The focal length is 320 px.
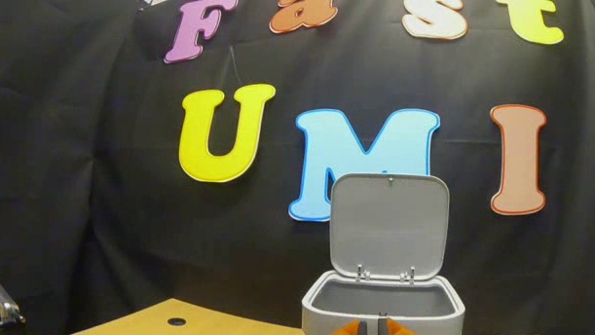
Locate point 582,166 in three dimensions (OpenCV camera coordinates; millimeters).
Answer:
(697, -21, 528)

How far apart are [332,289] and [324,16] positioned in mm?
833

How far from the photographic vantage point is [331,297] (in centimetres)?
48.5

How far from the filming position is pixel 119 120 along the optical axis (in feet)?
3.277

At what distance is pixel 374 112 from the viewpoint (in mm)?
718

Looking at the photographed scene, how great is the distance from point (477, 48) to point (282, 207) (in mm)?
699

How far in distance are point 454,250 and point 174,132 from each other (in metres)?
0.870

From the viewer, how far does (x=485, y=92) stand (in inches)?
25.12

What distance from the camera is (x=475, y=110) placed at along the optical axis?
2.093 feet

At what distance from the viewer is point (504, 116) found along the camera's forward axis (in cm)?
60.7

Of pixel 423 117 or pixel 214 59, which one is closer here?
pixel 423 117

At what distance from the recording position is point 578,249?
19.91 inches

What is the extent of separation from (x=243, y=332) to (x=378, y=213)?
1.865ft

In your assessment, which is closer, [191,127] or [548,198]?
[548,198]

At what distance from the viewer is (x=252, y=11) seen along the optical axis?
36.76 inches

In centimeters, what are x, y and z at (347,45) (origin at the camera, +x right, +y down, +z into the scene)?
(11.9, -38.3, 78.7)

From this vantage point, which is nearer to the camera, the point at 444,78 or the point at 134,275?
the point at 444,78
